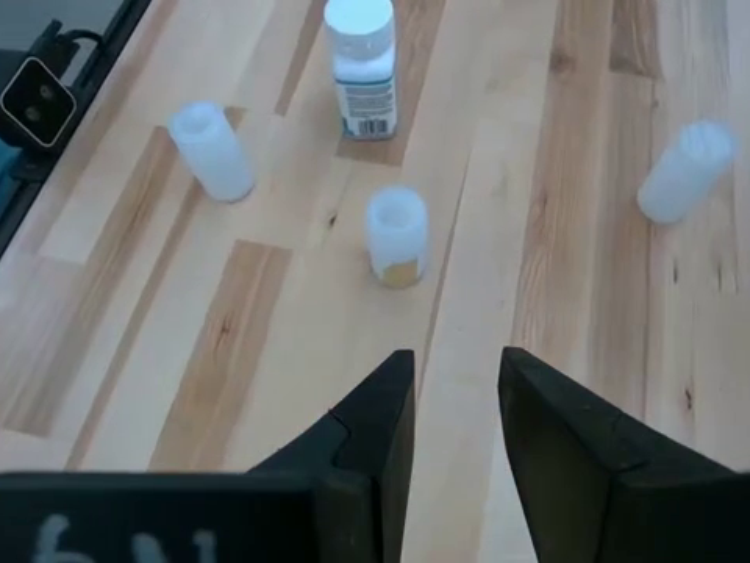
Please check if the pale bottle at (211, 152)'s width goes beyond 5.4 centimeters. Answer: no
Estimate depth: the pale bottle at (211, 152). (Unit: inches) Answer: 11.4 inches
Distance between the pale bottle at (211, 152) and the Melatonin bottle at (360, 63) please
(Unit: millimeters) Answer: 99 millimeters
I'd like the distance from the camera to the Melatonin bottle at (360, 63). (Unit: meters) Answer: 0.294 meters
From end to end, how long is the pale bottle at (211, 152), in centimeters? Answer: 6.4 centimeters
